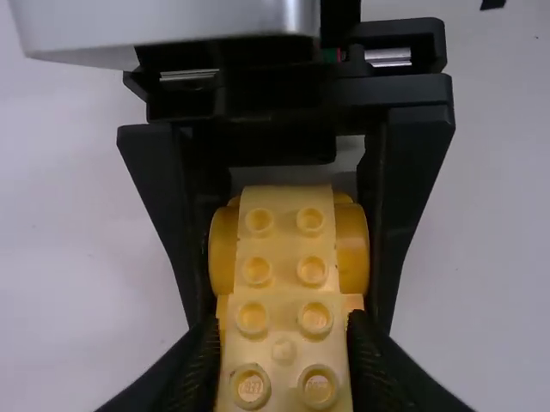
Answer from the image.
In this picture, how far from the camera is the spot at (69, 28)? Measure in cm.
4.3 centimeters
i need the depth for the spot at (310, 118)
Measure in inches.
4.0 inches
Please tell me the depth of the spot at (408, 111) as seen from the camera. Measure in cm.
9.2 centimeters
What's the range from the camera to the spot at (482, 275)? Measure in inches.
5.4 inches
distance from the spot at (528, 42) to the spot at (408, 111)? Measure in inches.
7.0 inches
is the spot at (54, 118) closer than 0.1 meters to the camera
no
